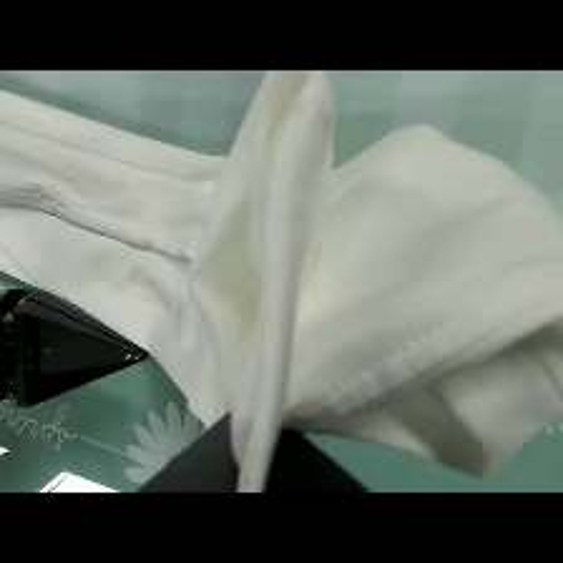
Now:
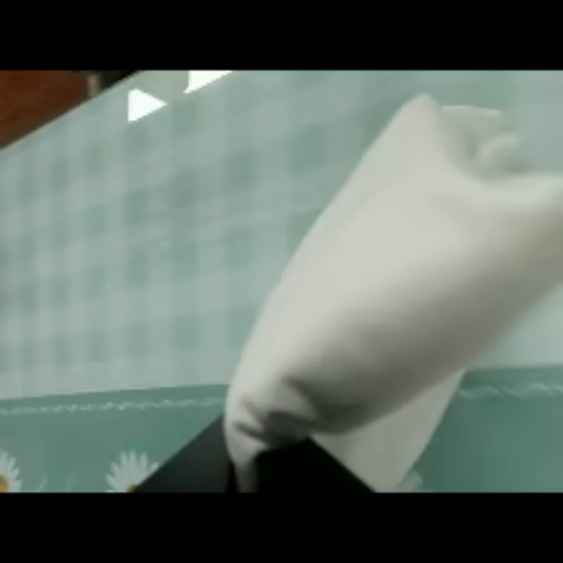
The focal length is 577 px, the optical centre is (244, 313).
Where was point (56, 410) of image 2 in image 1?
out of view
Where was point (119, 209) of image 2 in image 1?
out of view
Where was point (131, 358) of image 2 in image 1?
out of view
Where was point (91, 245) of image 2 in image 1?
out of view
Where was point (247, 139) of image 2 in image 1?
out of view
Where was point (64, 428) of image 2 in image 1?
out of view
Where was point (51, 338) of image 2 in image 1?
out of view
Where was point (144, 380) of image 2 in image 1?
out of view
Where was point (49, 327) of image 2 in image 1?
out of view
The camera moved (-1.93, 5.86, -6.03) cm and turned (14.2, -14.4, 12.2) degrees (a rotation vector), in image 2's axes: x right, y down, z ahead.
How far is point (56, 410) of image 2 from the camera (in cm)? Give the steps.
Same point in image 1: out of view, so can't triangulate
Estimated depth: about 77.3 cm
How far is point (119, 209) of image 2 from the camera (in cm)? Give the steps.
Same point in image 1: out of view, so can't triangulate
Estimated depth: about 69.8 cm
